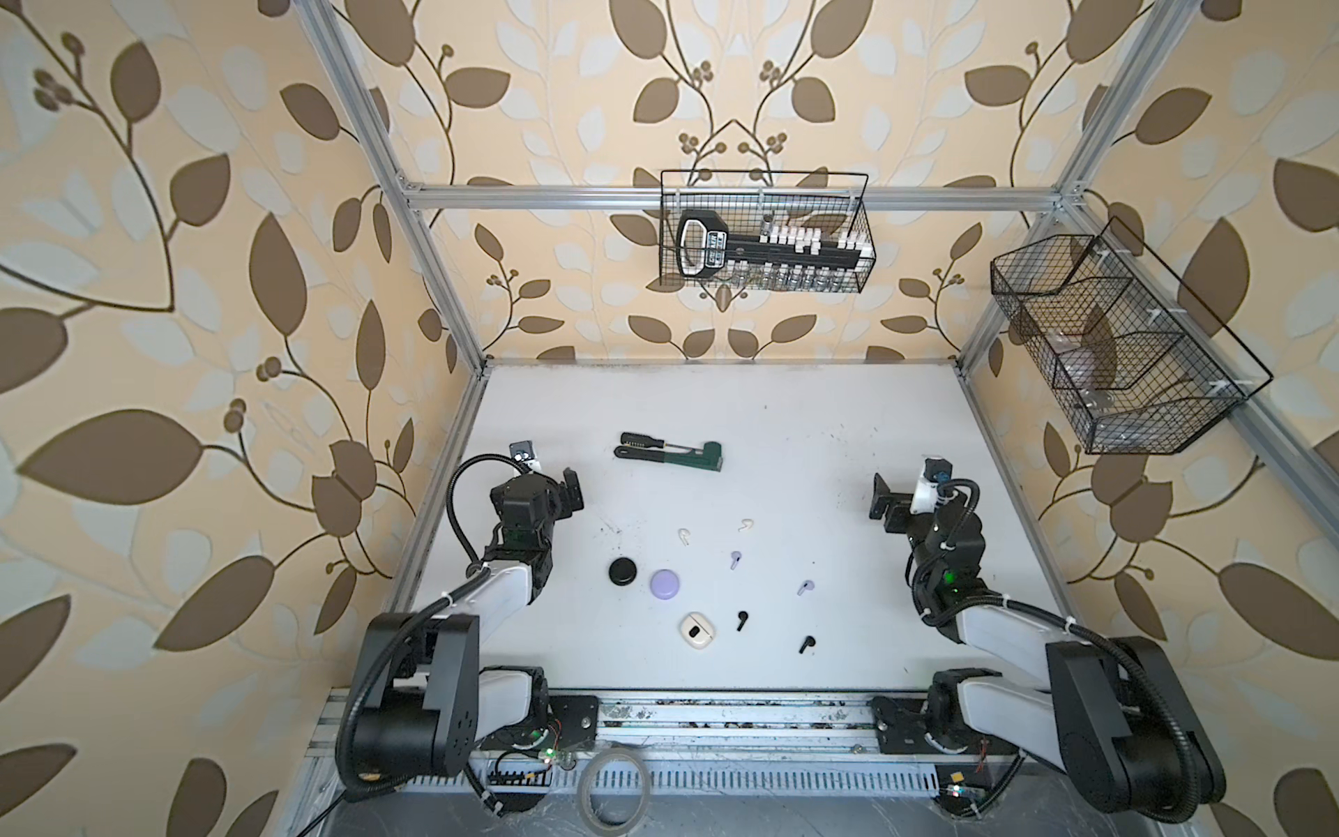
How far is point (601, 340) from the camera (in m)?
1.221
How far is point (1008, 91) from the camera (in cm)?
81.0
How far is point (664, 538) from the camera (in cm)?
94.4
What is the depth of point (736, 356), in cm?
125.2
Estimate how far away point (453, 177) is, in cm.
92.8
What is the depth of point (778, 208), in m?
0.928
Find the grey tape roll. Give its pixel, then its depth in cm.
(625, 755), 69.0 cm
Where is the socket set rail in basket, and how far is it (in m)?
(779, 254), 0.846 m
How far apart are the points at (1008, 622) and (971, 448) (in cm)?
60.2
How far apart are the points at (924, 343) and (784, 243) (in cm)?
56.1
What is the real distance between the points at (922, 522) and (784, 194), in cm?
59.8
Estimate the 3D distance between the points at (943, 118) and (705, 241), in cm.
44.0
